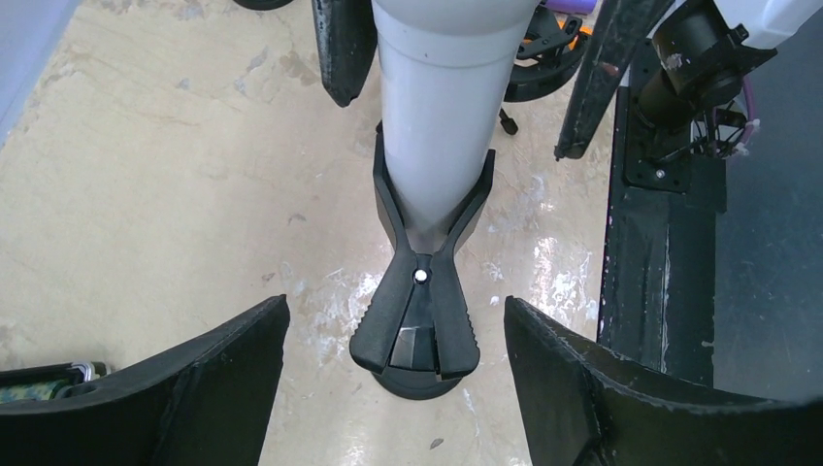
The lateral shift required before the jaws line up with the clip stand @ <412, 344> is 6 millimetres to the right.
The camera sees the clip stand @ <412, 344> at a depth of 124 millimetres.
